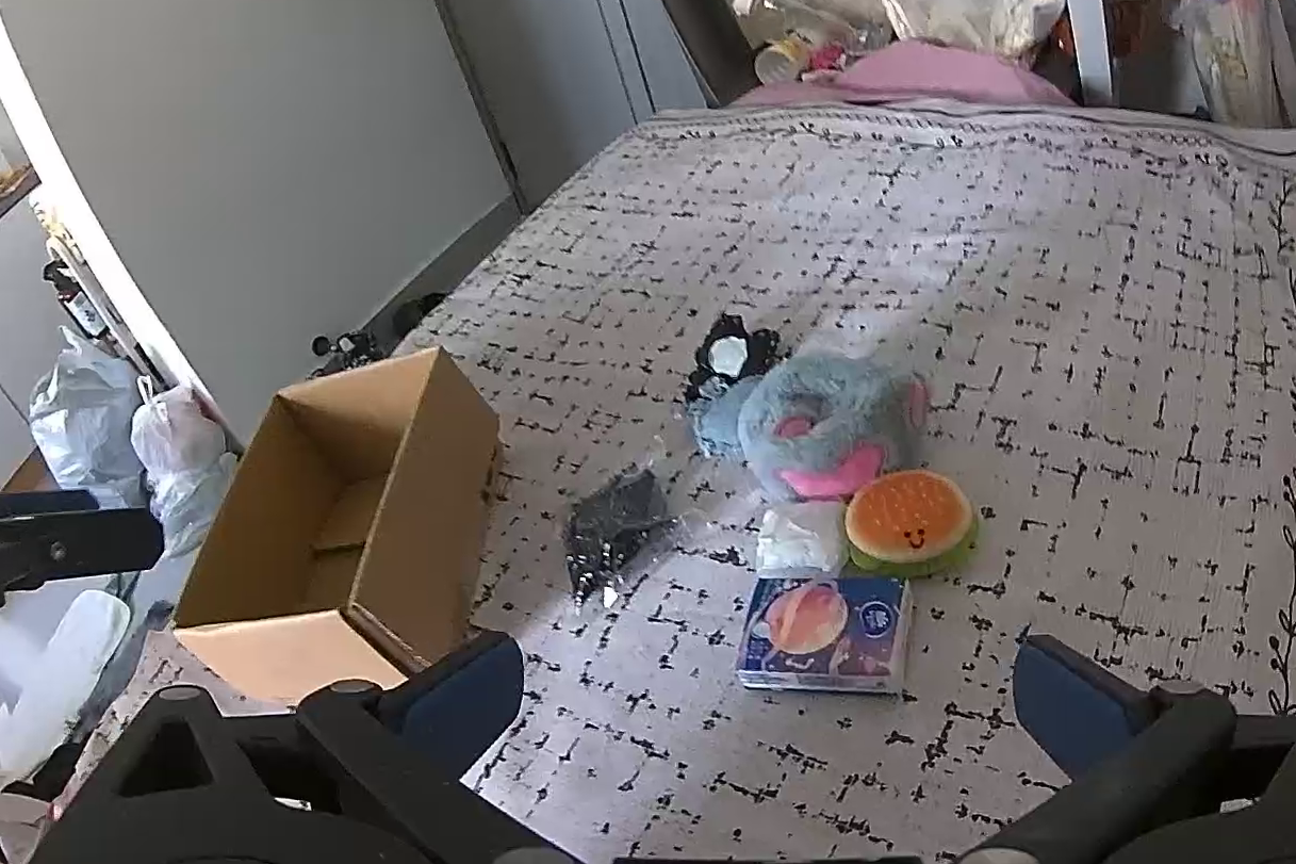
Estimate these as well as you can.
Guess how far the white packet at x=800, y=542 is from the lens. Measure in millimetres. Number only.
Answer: 377
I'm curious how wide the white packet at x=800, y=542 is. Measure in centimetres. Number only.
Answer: 4.2
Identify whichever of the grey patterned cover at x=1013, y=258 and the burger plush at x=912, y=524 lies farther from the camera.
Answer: grey patterned cover
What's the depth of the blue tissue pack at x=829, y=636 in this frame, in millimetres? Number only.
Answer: 339
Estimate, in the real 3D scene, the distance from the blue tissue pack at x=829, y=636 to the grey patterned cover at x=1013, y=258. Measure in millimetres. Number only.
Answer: 329
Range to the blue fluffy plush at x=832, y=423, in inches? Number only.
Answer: 14.9
